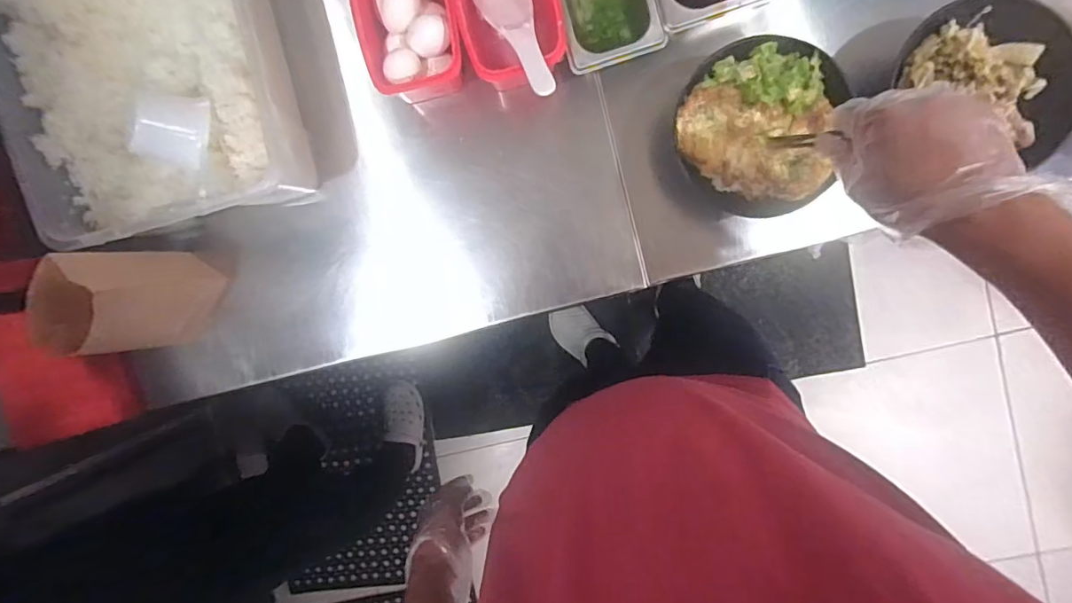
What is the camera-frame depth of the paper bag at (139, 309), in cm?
58.0
